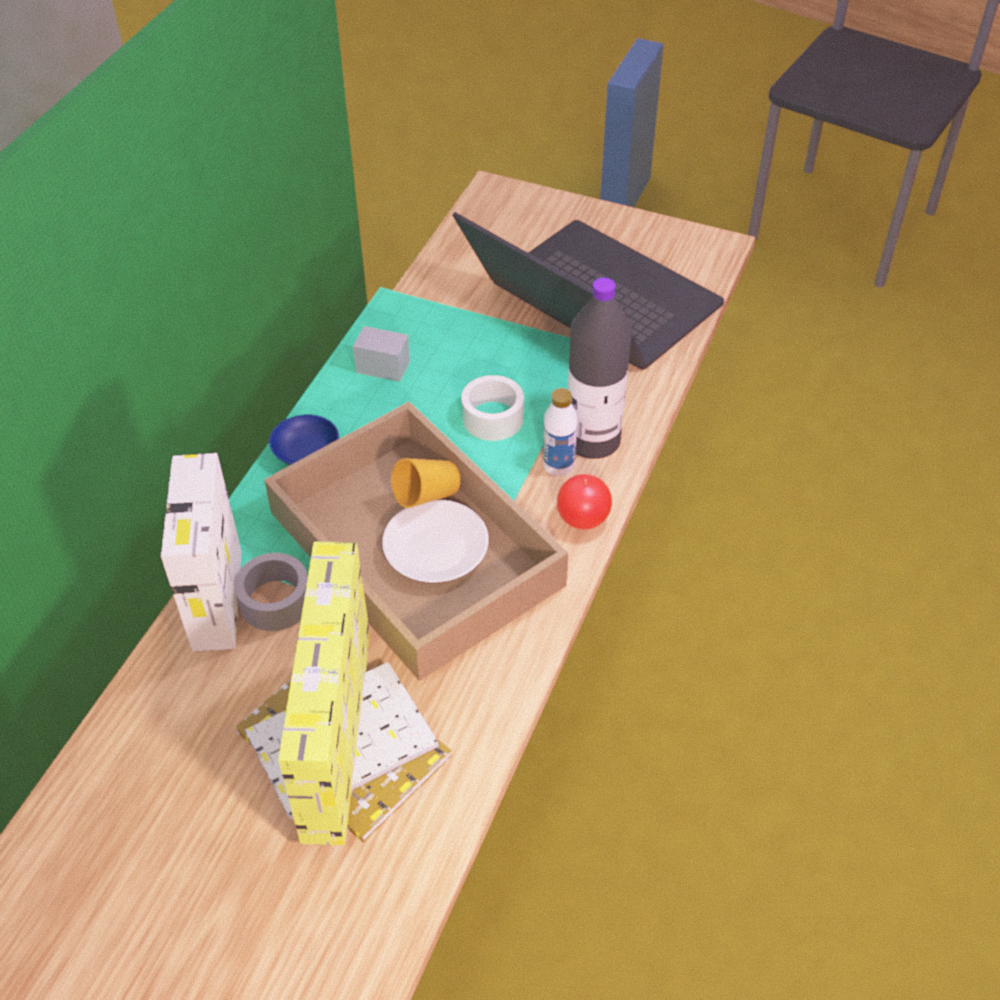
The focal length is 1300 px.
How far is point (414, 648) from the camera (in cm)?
169.5
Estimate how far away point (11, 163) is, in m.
1.695
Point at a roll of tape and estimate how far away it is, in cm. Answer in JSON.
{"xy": [492, 393], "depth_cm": 208.2}
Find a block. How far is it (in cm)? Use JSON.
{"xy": [381, 354], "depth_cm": 209.1}
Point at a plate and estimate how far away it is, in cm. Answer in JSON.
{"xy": [435, 541], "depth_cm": 189.8}
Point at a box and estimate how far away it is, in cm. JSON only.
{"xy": [202, 552], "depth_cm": 162.3}
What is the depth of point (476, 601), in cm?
183.1
